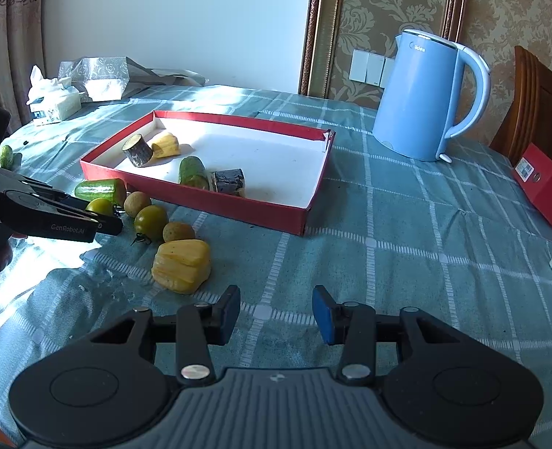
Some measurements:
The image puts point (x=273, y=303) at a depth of 0.215 m.
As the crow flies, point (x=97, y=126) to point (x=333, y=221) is 0.506 m.
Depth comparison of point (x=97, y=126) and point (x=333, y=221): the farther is point (x=97, y=126).
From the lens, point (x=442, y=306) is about 0.218 m away.
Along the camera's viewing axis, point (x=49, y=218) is 0.140 m out.
